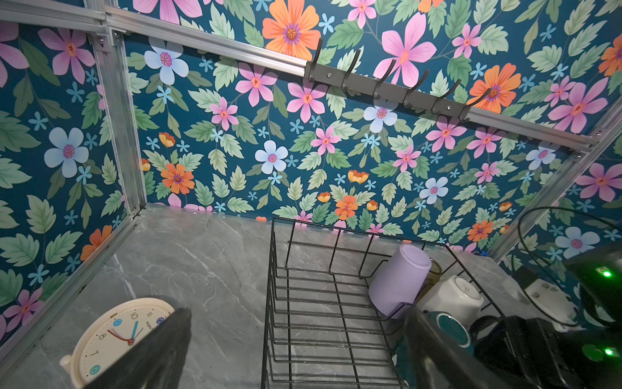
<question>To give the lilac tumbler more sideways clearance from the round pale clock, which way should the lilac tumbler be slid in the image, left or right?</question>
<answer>right</answer>
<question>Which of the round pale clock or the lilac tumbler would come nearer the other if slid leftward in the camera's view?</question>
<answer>the lilac tumbler</answer>
